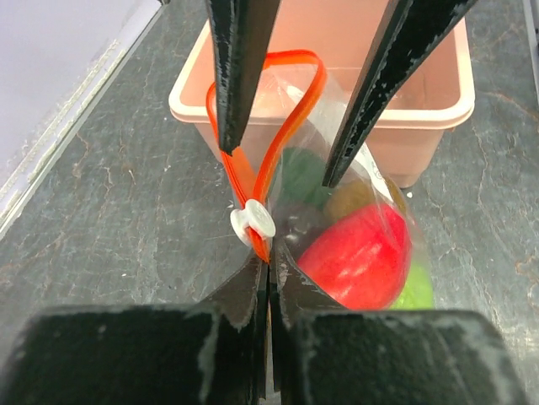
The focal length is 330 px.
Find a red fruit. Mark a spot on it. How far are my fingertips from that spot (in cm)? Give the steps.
Where the fingertips would meet: at (269, 244), depth ≈ 14.9 cm
Red fruit: at (358, 261), depth ≈ 20.2 cm
Ahead = object depth − fingertip depth = 20.2 − 14.9 = 5.3 cm
Right of the fingertips ≈ 5.4 cm
Down from the fingertips ≈ 1.7 cm
Straight-line distance = √(ahead² + right² + down²) = √(5.3² + 5.4² + 1.7²) = 7.8 cm
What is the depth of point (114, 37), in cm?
68.0
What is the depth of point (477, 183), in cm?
38.9
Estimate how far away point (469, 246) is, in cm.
35.3
